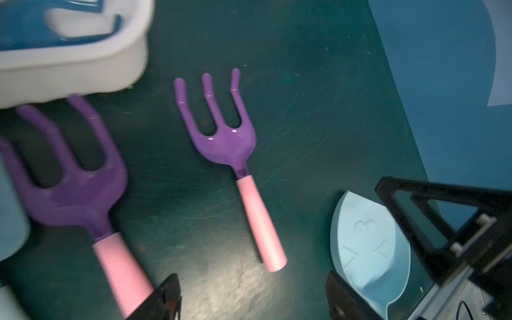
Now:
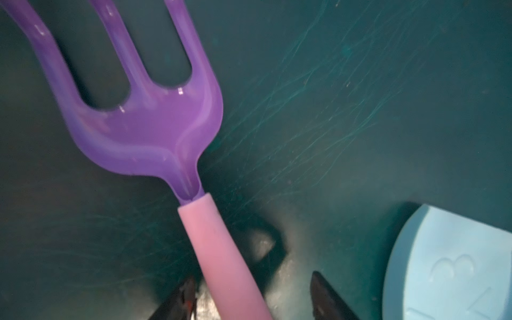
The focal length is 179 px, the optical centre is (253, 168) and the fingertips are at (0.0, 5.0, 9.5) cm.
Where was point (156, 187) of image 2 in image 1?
[224, 172]
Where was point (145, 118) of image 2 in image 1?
[221, 139]
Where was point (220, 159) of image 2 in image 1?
[251, 161]
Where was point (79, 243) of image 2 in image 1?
[190, 194]
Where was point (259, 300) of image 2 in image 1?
[274, 231]
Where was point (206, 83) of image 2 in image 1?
[248, 127]
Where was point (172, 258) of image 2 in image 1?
[229, 208]
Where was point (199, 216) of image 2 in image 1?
[247, 184]
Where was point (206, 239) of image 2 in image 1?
[250, 195]
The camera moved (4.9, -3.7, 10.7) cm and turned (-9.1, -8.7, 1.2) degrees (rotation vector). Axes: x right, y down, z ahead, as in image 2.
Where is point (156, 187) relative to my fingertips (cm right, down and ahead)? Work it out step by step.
In image 1: (224, 172)
Lens distortion: small
With the camera's turn undone = (224, 172) rotated by (9.1, 8.7, -1.2) degrees = (251, 144)
Parallax in x = 251 - 156 = 95 px
Pixels from centre = 251 - 253 = -2 px
Depth = (focal length * move right - pixels from centre * move ahead) / parallax = (179 * 4.9 - (-2) * 10.7) / 95 = (877.1 - (-21.4)) / 95 = 898.5 / 95 = 9.5 cm
Right of the camera = (x - centre x) * depth / focal length = (156 - 253) * 9.5 / 179 = -5.1 cm
Down from the camera = (y - centre y) * depth / focal length = (187 - 168) * 9.5 / 179 = 1.0 cm
From the fingertips = (right, down, depth) - fingertips = (-5.1, 1.0, 9.5) - (0.0, 5.0, 9.5) = (-5.1, -4.0, 0.0) cm
Between the fingers? no
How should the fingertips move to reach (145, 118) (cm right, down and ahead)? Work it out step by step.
In image 1: (221, 139)
Lens distortion: small
With the camera's turn undone = (221, 139) rotated by (9.1, 8.7, -1.2) degrees = (247, 110)
Parallax in x = 247 - 145 = 102 px
Pixels from centre = 247 - 253 = -6 px
Depth = (focal length * move right - pixels from centre * move ahead) / parallax = (179 * 4.9 - (-6) * 10.7) / 102 = (877.1 - (-64.2)) / 102 = 941.3 / 102 = 9.2 cm
Right of the camera ≈ -5.6 cm
Down from the camera ≈ -2.4 cm
From the fingertips = (right, down, depth) - fingertips = (-5.6, -2.4, 9.2) - (0.0, 5.0, 9.5) = (-5.6, -7.4, -0.3) cm
Between the fingers? no
